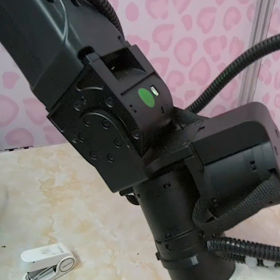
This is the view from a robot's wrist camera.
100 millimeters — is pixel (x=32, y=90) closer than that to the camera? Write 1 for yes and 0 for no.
0
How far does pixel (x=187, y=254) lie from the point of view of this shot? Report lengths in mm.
215 millimeters.
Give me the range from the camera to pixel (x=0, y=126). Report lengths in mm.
748 millimeters.
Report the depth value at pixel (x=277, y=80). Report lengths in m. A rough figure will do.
0.80 meters.
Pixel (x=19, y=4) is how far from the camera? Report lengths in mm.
194 millimeters.
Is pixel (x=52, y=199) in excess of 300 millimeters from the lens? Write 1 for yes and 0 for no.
1
